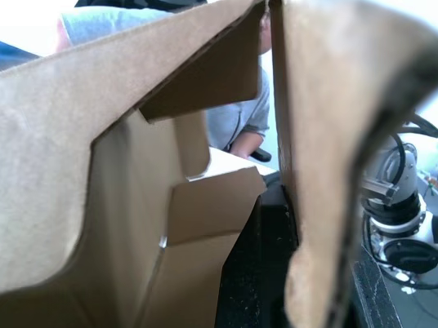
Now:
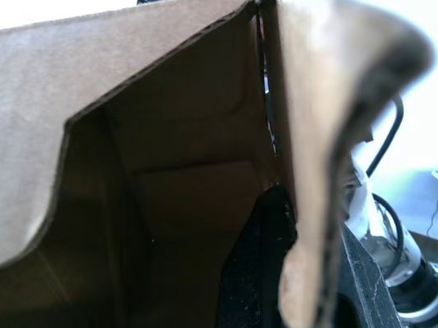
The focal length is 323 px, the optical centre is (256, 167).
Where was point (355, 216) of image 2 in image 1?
hidden
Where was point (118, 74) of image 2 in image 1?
on the gripper
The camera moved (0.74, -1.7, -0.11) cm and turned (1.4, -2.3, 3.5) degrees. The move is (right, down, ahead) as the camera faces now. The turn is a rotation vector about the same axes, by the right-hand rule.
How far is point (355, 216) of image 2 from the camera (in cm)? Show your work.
Match in image 1: hidden, so can't triangulate
Estimated depth: about 21.8 cm
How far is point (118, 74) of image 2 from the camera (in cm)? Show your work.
Match in image 1: it moves with the camera, so can't triangulate
Estimated depth: about 5.3 cm
